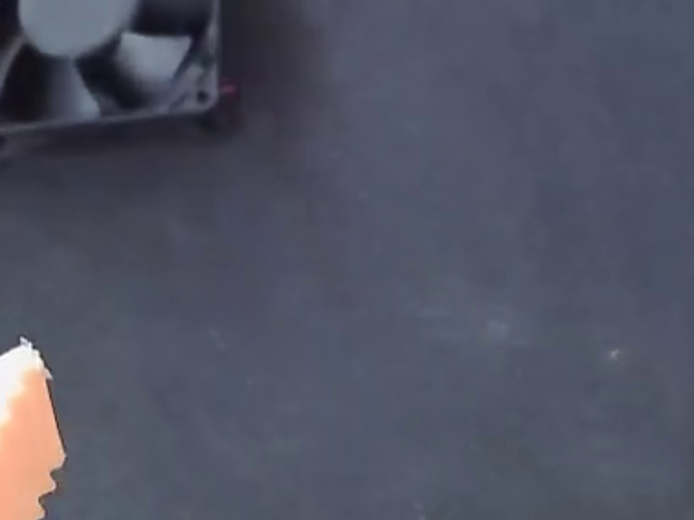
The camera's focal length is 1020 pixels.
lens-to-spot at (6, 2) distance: 31.4 centimeters
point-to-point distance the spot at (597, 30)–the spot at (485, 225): 8.5 centimeters
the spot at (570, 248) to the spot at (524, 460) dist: 7.1 centimeters
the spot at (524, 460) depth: 31.4 centimeters
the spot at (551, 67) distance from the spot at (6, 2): 19.0 centimeters
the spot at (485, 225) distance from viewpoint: 33.0 centimeters
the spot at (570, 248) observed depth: 32.9 centimeters
